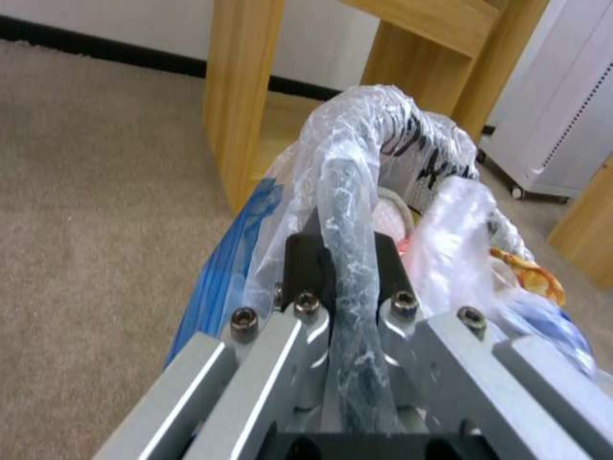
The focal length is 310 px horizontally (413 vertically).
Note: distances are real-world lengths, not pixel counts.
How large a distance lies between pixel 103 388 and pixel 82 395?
0.075 feet

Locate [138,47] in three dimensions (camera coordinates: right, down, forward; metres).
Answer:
(-0.547, -0.439, 0.980)

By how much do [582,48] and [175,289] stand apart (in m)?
1.664

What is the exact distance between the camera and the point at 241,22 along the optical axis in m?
0.623

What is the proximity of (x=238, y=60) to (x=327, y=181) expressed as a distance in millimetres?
612

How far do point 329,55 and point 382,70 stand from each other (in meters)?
0.340

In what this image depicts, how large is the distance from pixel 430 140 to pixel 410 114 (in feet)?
0.073

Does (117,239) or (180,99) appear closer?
(117,239)

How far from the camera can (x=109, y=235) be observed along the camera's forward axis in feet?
1.841

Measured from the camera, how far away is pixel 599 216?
1.140 metres

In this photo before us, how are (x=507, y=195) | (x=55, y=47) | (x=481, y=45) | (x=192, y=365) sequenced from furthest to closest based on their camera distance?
(x=507, y=195) → (x=55, y=47) → (x=481, y=45) → (x=192, y=365)

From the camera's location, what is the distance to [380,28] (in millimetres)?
1039

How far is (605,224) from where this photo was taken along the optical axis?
1129 mm

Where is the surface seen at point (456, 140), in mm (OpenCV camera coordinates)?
(94, -42, 192)

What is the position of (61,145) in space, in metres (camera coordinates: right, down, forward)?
(-0.538, -0.136, 0.660)

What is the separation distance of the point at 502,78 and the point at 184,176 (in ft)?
2.767

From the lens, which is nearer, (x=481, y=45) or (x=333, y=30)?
(x=481, y=45)

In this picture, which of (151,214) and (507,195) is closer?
(151,214)

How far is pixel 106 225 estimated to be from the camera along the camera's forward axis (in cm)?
57.3

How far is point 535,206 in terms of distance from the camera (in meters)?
1.508

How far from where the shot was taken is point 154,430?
0.060 metres

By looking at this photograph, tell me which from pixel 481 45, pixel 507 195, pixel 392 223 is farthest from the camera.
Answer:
pixel 507 195

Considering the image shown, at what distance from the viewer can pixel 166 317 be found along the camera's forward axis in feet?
1.650
